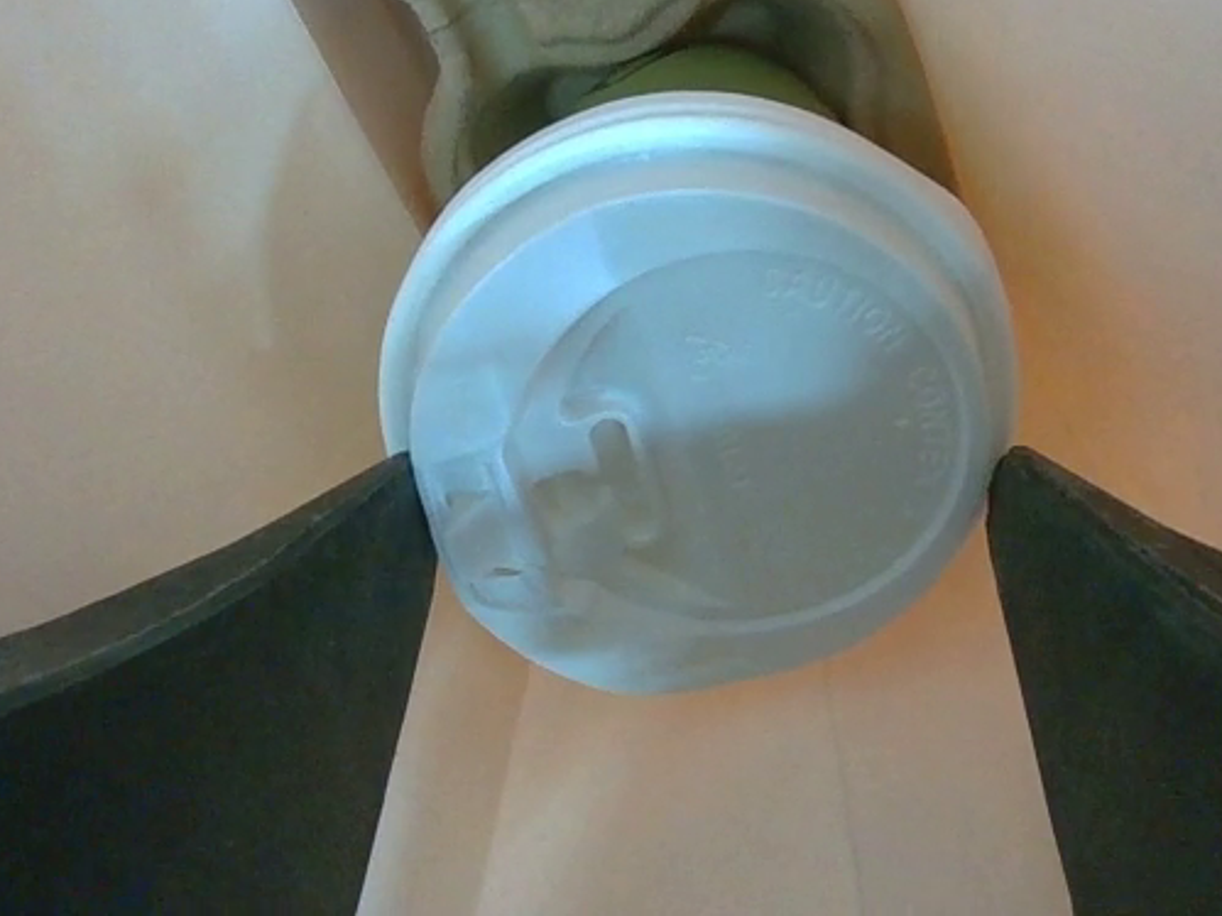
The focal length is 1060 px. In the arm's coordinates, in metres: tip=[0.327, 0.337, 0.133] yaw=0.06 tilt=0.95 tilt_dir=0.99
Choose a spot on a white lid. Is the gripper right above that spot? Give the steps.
White lid: at (701, 346)
Going straight down, the gripper lands at: (709, 470)
Gap right in the image ≈ -0.015 m
Gap up in the image ≈ 0.022 m
Image right, in the arm's axes = (cos(yaw), sin(yaw)) = (cos(0.06), sin(0.06)) = (0.998, 0.060)
Image up, in the arm's axes = (-sin(yaw), cos(yaw)) = (-0.060, 0.998)
Move = gap right · image right + gap up · image up = -0.015 · (0.998, 0.060) + 0.022 · (-0.060, 0.998) = (-0.016, 0.021) m
New position = tip + move = (0.327, 0.337) + (-0.016, 0.021) = (0.311, 0.358) m
Length of the move = √((-0.016)² + 0.021²) = 0.026 m
Lined up (within 0.02 m)? 0.026 ≥ 0.02, so no
